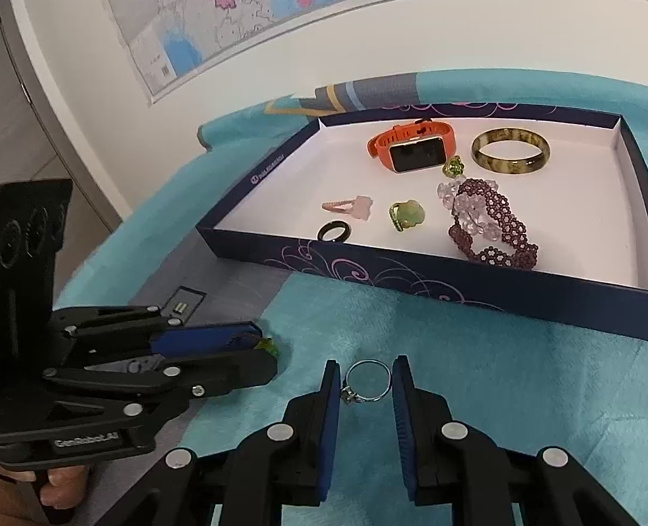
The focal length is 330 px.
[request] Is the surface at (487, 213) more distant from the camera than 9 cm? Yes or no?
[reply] Yes.
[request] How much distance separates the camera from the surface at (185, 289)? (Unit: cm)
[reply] Maybe 25.1 cm.
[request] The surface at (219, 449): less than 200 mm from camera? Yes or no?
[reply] Yes.
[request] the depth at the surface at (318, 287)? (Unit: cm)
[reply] The depth is 19.4 cm.
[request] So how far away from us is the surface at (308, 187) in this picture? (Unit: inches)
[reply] It's about 11.2 in away.
